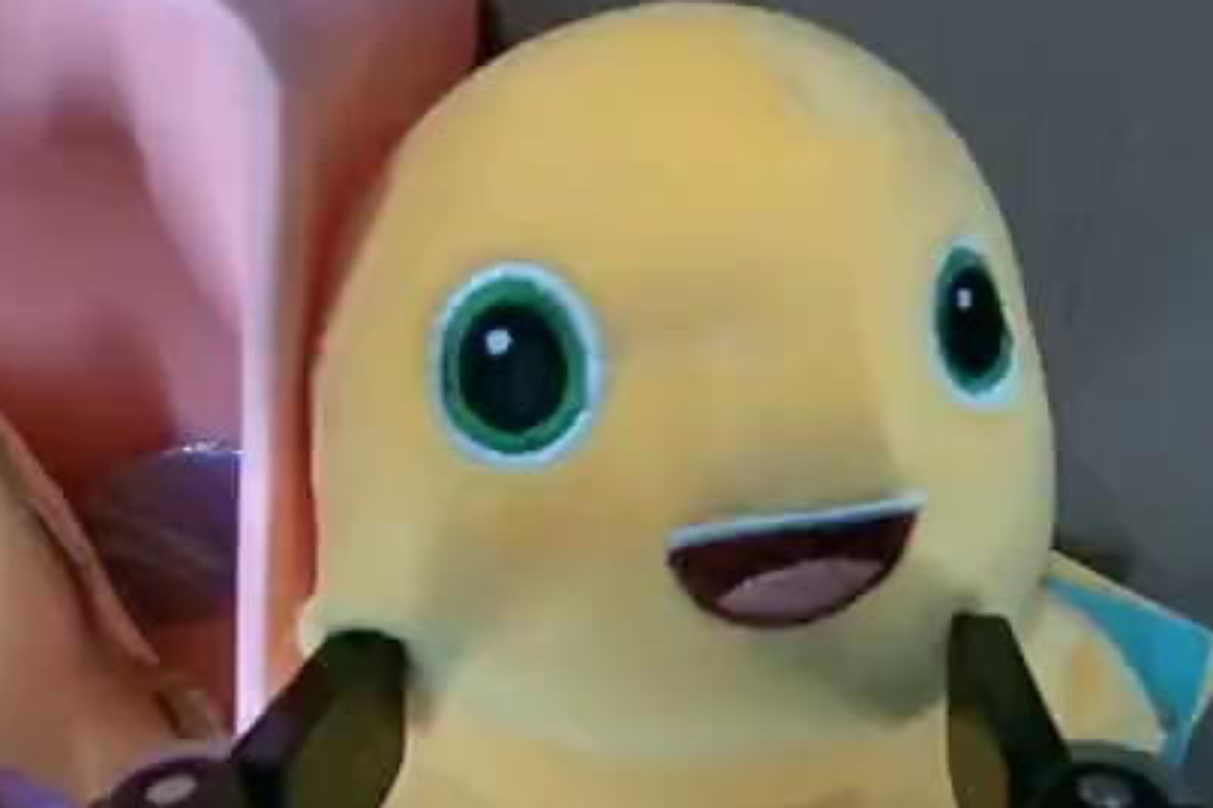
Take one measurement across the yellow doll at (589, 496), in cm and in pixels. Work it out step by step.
Real size ≈ 9.3 cm
Edge pixels: (321, 514), (1052, 466)
Size in pixels = √((1052 − 321)² + (514 − 466)²) = 733 px
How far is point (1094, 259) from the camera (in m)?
0.229
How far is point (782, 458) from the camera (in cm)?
13.1
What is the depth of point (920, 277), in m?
0.138
